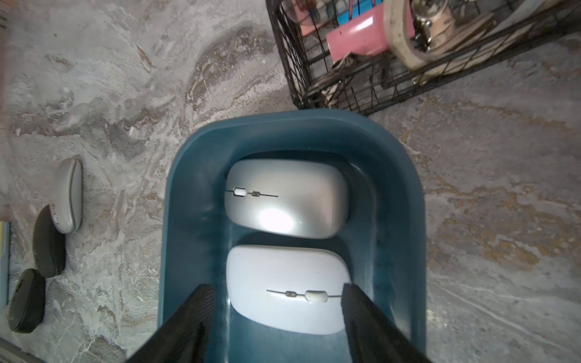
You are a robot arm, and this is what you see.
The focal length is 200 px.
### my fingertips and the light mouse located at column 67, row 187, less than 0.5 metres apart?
yes

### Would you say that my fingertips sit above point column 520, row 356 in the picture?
yes

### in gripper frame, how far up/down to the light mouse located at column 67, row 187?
0.058 metres down

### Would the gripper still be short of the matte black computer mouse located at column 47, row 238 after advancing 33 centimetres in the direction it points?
no

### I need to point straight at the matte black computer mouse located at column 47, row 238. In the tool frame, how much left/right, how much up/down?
0.364 metres left; 0.132 metres down

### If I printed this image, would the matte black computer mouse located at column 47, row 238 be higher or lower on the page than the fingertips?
higher

